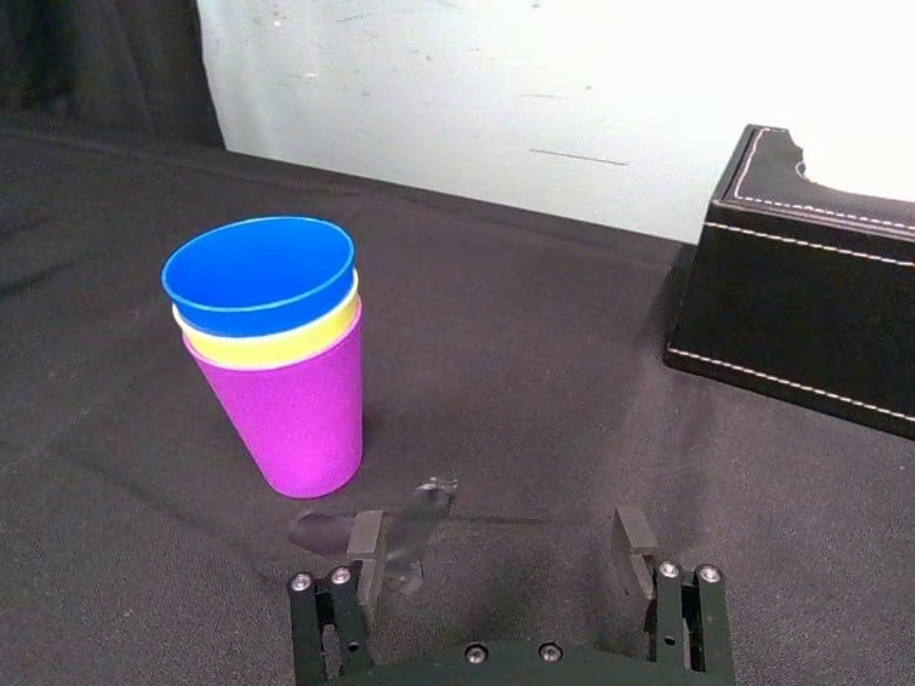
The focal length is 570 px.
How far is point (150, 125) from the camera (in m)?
0.810
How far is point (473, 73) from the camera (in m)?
0.681
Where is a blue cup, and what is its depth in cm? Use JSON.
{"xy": [255, 277], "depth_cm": 21.3}
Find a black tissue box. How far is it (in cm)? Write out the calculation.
Position in the image: (798, 306)
Opposite edges: (788, 400), (849, 193)
Size in the image = sqrt((849 - 788)^2 + (400 - 193)^2) = 216 px
Real size: about 10.0 cm
Depth = focal length * real size / size in the image = 570 * 10.0 / 216 = 26.4 cm
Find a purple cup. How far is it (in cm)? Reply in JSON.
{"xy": [293, 413], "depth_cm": 19.9}
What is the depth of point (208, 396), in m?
0.290
